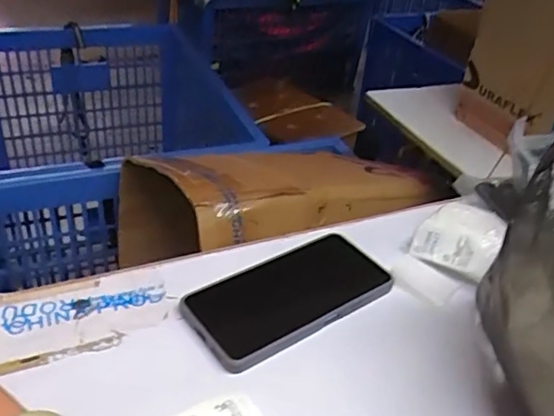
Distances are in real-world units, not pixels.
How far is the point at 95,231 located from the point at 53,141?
0.777 meters

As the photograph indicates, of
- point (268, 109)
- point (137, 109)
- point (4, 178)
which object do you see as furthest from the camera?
point (137, 109)

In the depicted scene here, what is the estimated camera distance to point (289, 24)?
1964mm

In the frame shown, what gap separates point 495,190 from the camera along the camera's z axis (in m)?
0.551

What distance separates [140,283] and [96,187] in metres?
0.665

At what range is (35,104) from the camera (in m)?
1.690

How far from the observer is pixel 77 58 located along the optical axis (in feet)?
5.493

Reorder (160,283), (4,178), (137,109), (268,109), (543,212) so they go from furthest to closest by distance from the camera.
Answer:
(137,109) → (268,109) → (4,178) → (160,283) → (543,212)

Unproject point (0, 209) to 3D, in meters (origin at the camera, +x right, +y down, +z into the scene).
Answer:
(-0.514, 0.002, 1.048)

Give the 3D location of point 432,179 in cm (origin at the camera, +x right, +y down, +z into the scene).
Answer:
(24.8, -4.6, 90.1)

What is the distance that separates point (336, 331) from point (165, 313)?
0.433 feet

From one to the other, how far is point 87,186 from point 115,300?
2.210 ft

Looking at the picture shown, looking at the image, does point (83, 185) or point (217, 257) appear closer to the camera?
point (217, 257)

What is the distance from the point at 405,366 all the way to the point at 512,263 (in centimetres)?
11.4

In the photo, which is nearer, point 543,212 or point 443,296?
point 543,212

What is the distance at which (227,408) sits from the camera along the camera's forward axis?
358 millimetres

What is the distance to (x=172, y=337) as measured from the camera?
0.409m

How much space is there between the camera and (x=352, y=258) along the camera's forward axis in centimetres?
48.0

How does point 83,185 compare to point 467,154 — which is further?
point 83,185

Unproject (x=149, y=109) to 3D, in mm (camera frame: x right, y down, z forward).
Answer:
(-403, -313, 1786)

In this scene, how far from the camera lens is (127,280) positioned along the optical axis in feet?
1.495

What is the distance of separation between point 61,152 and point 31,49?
1.136 feet

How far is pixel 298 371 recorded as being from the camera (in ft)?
1.306
